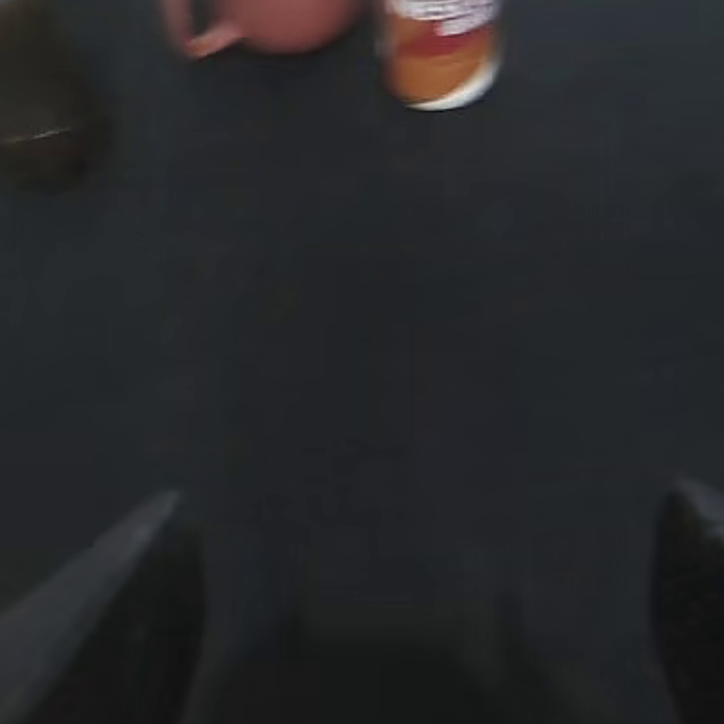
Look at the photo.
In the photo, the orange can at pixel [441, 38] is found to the right of the gripper.
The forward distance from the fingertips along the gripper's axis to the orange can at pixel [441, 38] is 32 centimeters.
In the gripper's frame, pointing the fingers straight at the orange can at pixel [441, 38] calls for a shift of 1 centimeter to the right and 5 centimeters up.
